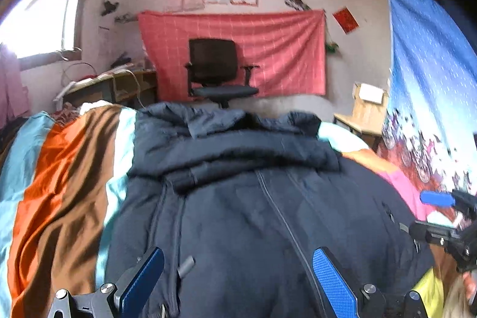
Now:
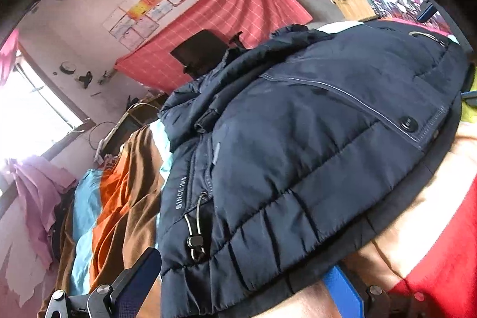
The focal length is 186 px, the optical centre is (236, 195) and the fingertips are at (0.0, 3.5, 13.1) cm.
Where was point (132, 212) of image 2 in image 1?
[67, 230]
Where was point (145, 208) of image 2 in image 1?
[82, 237]
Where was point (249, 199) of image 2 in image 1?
out of view
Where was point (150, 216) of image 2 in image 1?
[87, 257]
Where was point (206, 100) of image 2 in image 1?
[193, 162]
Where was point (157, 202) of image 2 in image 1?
[95, 242]
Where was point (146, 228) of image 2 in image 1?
[85, 277]
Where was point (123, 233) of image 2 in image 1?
[52, 251]
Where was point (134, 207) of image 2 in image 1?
[69, 222]
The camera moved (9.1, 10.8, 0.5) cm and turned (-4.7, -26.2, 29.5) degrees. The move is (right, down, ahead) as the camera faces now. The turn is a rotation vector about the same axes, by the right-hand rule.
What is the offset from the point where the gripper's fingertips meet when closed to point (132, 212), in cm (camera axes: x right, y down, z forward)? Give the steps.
In image 1: (67, 230)
Lens distortion: too large to triangulate
Depth by eye ≈ 29.6 cm
Right of the camera ≈ -18.6 cm
Down from the camera ≈ 3.0 cm
Offset = (right, down, depth) - fingertips = (-18.6, 3.0, 29.6) - (0.0, 3.5, 13.1) = (-18.6, -0.5, 16.5) cm
Between the fingers? no
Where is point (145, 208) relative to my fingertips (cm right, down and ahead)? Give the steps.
In image 1: (82, 237)
Lens distortion: too large to triangulate
Depth by eye ≈ 29.5 cm
Right of the camera ≈ -15.8 cm
Down from the camera ≈ 2.3 cm
Offset = (right, down, depth) - fingertips = (-15.8, 2.3, 29.5) - (0.0, 3.5, 13.1) = (-15.8, -1.2, 16.4) cm
Between the fingers? no
